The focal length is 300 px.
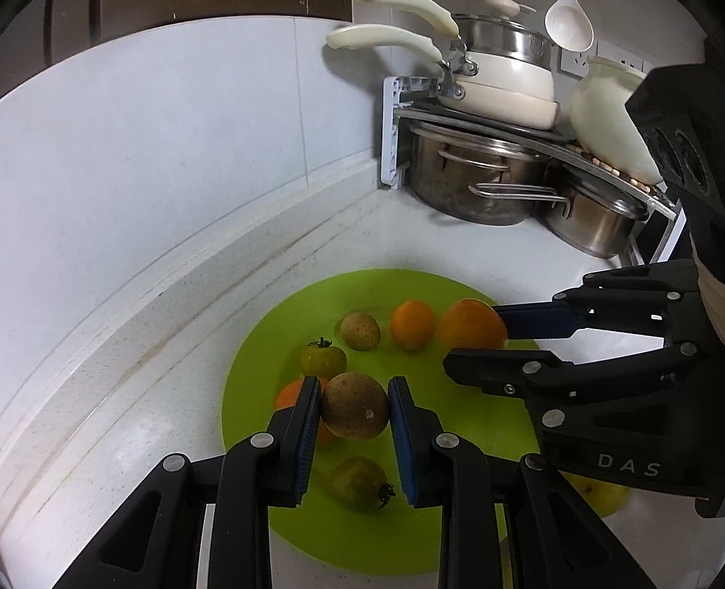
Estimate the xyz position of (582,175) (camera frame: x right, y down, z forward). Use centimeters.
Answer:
(28.6, -15.8, 28.5)

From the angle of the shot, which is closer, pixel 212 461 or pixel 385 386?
pixel 212 461

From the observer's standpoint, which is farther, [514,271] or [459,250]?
[459,250]

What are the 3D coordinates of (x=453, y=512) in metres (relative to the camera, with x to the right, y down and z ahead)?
(0.021, 0.048, 0.051)

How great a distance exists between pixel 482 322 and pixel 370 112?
13.53 inches

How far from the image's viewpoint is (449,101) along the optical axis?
0.997 feet

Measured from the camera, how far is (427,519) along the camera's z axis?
121 millimetres

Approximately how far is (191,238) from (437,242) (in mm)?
250

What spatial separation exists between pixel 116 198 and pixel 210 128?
93 millimetres

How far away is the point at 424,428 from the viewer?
8.5 centimetres

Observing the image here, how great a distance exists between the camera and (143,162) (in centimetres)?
15.7

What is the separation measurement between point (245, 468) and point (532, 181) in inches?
15.77

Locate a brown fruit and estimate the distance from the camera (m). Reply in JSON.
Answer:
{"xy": [355, 405], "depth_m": 0.104}

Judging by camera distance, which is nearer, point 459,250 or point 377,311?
point 377,311

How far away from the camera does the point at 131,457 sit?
0.14 metres

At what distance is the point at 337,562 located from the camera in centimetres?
9.9

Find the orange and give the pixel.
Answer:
(290,396)

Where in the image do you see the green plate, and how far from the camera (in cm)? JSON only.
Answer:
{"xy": [261, 338], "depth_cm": 19.9}

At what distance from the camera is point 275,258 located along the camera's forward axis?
0.981ft

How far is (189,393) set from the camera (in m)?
0.18
